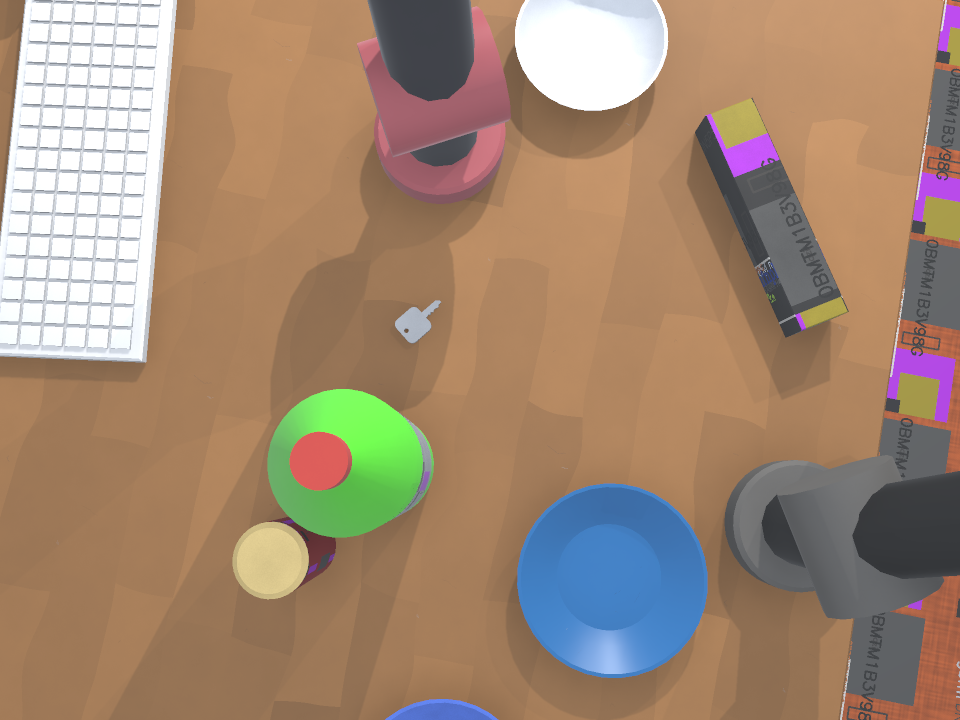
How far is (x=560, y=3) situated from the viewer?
2.707ft

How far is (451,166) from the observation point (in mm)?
782

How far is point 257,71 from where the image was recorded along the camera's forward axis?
828 mm

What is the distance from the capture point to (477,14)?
0.66 metres

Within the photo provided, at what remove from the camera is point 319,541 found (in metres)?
0.70

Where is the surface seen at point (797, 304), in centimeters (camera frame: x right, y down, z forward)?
(25.9, -4.5, 76.3)

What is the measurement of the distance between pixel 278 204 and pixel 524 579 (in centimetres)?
38.2

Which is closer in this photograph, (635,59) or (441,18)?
(441,18)

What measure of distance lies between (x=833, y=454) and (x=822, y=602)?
0.19m

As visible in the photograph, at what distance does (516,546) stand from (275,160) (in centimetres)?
39.3

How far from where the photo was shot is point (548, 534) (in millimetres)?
766

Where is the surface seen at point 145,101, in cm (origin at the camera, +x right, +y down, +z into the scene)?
(-28.9, -22.3, 80.7)

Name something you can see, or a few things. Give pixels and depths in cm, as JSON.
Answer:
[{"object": "key", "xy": [415, 322], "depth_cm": 79.8}, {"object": "plate", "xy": [612, 580], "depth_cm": 77.2}]

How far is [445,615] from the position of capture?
0.77 meters

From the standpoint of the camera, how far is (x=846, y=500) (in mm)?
599

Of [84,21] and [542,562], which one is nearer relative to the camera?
[542,562]

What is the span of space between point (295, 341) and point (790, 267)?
1.371ft
